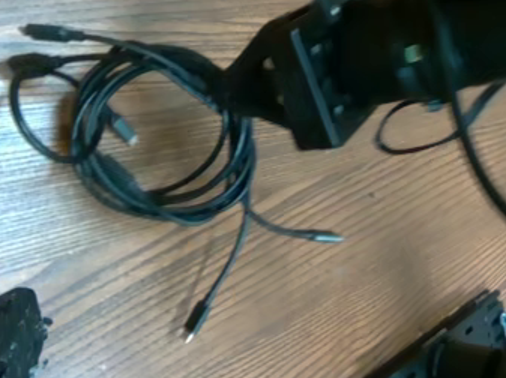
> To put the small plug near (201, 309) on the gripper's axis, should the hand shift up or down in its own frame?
You'd move down.
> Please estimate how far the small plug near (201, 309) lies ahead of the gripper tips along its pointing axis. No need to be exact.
9 inches more.
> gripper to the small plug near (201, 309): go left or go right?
The answer is left.
